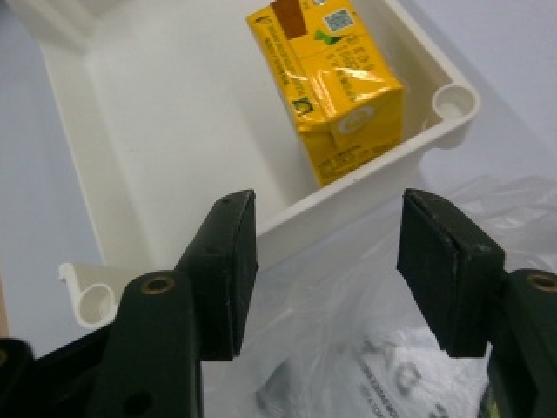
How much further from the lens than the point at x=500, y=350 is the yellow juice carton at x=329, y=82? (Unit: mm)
Around 65 mm.

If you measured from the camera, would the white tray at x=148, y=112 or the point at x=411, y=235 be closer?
The point at x=411, y=235.

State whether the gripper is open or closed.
It is open.

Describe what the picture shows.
A black two-fingered gripper is held open over a clear plastic bag, in front of a white tray with a yellow drink carton in it.

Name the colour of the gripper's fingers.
Black.

